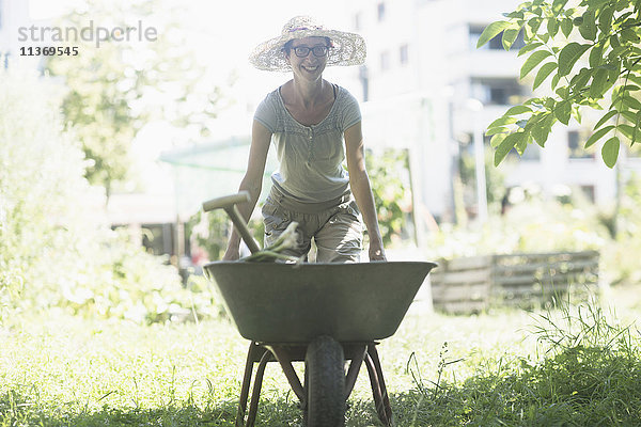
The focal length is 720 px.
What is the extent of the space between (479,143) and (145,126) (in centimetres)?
1166

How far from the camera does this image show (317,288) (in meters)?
2.42

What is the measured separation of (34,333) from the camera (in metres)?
4.97

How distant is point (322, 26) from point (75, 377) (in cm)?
227

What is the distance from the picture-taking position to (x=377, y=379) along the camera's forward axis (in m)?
3.25

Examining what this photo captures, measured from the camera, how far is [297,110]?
10.7 feet

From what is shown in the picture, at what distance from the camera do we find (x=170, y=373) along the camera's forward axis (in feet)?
13.2

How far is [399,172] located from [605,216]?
1018 cm

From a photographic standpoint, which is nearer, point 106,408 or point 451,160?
point 106,408

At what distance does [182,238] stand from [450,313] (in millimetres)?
4138

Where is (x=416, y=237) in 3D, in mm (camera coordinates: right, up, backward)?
(1034, -260, -7758)

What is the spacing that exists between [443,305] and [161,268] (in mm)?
3458

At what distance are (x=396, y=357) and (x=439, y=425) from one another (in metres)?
1.57

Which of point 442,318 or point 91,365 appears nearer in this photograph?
point 91,365

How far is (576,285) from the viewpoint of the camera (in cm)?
827

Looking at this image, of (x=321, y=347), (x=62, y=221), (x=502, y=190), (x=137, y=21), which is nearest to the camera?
(x=321, y=347)

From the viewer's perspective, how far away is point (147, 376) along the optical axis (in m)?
3.95

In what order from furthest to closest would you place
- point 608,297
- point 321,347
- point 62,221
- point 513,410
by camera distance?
point 608,297 → point 62,221 → point 513,410 → point 321,347

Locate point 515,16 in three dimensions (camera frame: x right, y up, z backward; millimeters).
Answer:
(830, 839, -3053)

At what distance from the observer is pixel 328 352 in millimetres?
2414

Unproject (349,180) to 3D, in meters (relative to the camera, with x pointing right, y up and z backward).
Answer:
(0.14, 0.15, -3.32)

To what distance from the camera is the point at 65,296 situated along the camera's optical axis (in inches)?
249

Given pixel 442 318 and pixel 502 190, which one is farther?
pixel 502 190
